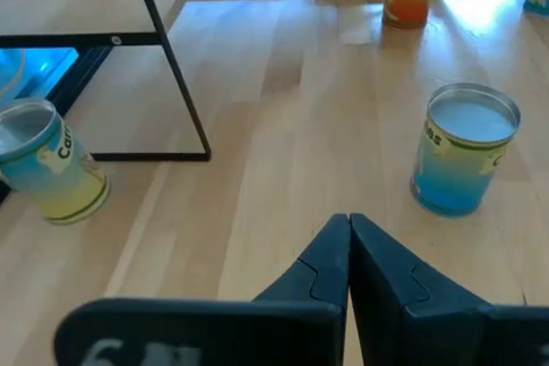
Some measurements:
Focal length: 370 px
How far sideways must you move the gripper to be aligned with the yellow-and-blue can at 464,146? I need it in metres. Positive means right. -> +0.099
Does aligning the hand with the yellow can at 39,162 involve moving right? (Y/N) -> N
Going 0.4 metres along the direction the fingers point: short of the yellow-and-blue can at 464,146 still? (Y/N) -> N
Compute the distance along the gripper's forward axis from the finger tips to the yellow can at 39,162. I need it in metres. -> 0.176
